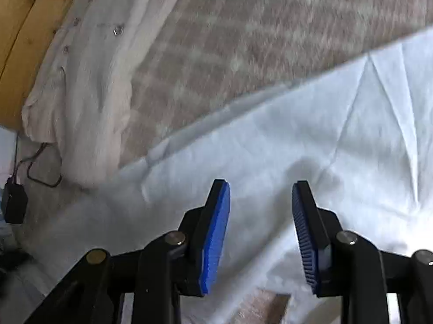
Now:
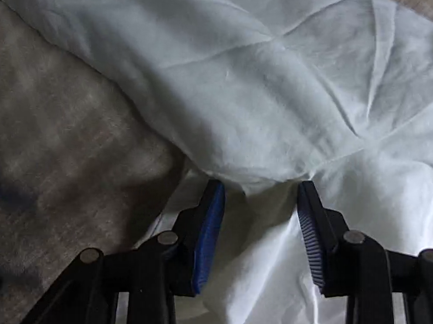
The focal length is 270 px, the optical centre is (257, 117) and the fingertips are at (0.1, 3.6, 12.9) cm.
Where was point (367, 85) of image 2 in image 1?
[408, 171]
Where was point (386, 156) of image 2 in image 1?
out of view
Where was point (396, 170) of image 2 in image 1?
out of view
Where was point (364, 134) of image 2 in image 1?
[421, 216]
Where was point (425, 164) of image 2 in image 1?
out of view
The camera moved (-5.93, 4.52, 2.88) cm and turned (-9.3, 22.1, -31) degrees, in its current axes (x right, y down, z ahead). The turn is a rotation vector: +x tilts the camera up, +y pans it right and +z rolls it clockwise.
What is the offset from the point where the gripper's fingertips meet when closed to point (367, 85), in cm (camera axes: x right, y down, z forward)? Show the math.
In image 1: (408, 171)
Lens distortion: large, but it mostly cancels out here
Without the rotation = (408, 171) rotated by (9.3, -22.1, 31) degrees = (262, 160)
Disparity in x = 262 - 367 = -105 px
Pixels from centre = 262 - 257 = 5 px
Depth = (focal length * move right - pixels from centre * move ahead) / disparity = (270 * (-5.93) - 5 * 2.88) / (-105) = (-1601.1 - 14.4) / (-105) = -1615.5 / (-105) = 15.4 cm
Right of the camera ≈ 6.6 cm
Down from the camera ≈ -1.9 cm
Offset = (right, down, depth) - fingertips = (6.6, -1.9, 15.4) - (0.1, 3.6, 12.9) = (6.5, -5.5, 2.5) cm
Between the fingers? no
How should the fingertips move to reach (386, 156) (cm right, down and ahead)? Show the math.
In image 1: out of view, so can't triangulate
Depth by eye ≈ 13.7 cm
Right of the camera ≈ 7.2 cm
Down from the camera ≈ 2.2 cm
Offset = (right, down, depth) - fingertips = (7.2, 2.2, 13.7) - (0.1, 3.6, 12.9) = (7.1, -1.4, 0.8) cm
Between the fingers? no
